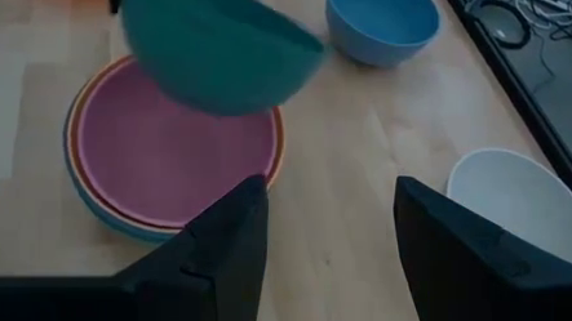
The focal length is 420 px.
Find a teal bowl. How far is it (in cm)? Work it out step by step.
Location: (229, 57)
Edges: (122, 3), (297, 90)
Apparent size = sqrt((297 - 122)**2 + (90 - 3)**2) = 195 px
Actual size ~ 11.9 cm
Distance = focal length * actual size / apparent size = 420 * 11.9 / 195 = 25.6 cm
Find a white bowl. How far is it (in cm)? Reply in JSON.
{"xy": [499, 184], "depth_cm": 44.0}
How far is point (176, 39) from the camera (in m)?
0.238
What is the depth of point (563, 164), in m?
0.514
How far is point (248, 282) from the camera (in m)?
0.083
